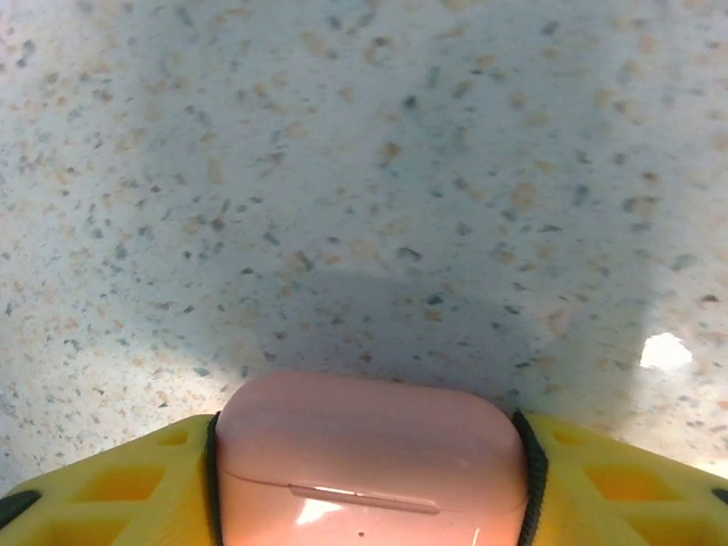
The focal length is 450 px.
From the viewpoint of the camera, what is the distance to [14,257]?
0.116 meters

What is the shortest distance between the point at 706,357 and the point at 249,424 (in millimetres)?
80

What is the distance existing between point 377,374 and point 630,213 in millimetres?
58

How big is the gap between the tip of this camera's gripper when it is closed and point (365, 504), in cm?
2.6

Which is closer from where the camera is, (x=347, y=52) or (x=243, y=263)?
(x=347, y=52)

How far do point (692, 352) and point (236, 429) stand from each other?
0.080 m

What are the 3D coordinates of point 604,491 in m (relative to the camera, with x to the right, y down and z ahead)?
(0.037, 0.033, 0.068)

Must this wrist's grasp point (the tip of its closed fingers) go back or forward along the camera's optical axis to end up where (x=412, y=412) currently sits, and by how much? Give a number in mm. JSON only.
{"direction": "back", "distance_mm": 22}

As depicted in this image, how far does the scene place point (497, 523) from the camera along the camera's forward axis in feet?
0.240

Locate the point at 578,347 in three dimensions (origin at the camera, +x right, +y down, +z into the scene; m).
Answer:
(0.040, 0.013, 0.084)

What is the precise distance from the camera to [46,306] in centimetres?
12.0

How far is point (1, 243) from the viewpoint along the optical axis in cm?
11.5

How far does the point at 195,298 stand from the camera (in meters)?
0.104

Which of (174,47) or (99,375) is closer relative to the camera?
(174,47)

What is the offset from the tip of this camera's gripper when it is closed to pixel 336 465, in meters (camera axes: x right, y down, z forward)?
(-0.006, -0.006, -0.026)

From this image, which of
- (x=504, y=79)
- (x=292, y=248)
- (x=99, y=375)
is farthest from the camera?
(x=99, y=375)

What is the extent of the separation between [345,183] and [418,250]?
0.019 meters

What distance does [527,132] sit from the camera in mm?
73

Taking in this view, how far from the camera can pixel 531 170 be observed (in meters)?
0.075

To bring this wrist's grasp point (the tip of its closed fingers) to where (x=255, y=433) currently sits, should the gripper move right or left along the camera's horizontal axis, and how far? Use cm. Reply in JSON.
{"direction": "left", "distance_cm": 1.9}

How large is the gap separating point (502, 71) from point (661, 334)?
54mm

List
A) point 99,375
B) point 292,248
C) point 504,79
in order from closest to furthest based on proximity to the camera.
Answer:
point 504,79
point 292,248
point 99,375

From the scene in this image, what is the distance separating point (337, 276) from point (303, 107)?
3.3 cm

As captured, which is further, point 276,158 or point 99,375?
point 99,375

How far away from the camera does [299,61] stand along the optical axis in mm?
78

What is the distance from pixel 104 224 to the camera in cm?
10.4

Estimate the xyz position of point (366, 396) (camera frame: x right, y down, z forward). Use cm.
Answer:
(0.0, 1.9, 7.2)
